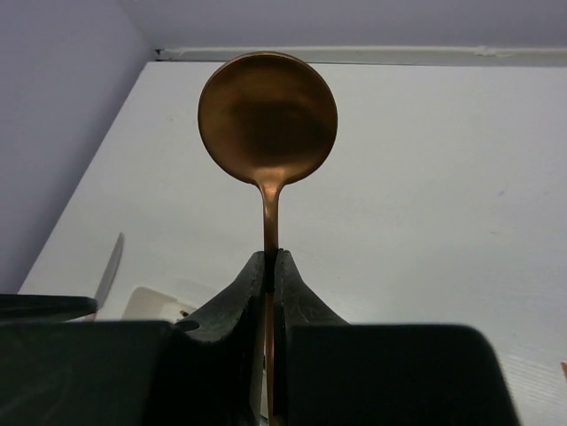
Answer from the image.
(1) Next, the distance between pixel (170, 193) and pixel (214, 84). Answer in cm. Tell me briefly.
Solution: Around 45 cm.
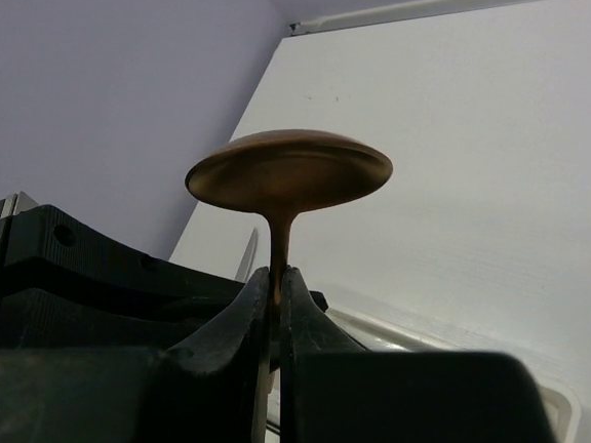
(2) Next, the distance between pixel (121, 54) and pixel (244, 239). Answer in cm. Tell me briefly.
Solution: Around 30 cm.
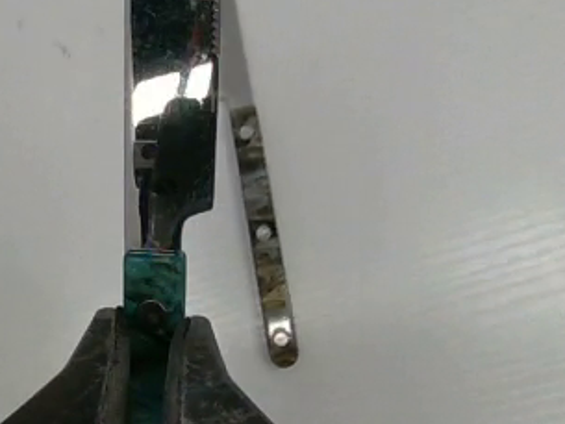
(3) Next, the distance between pixel (389, 24) and pixel (60, 106). Answer in cm. Tell me briefly.
Solution: Around 16 cm.
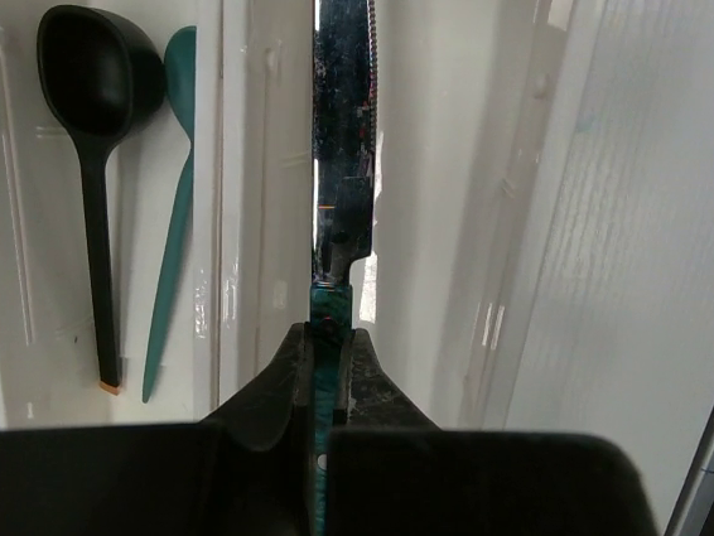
(4) Next, the distance between pixel (64, 320) and pixel (649, 76). Answer in cm. Tell me briefly.
Solution: Around 25 cm.
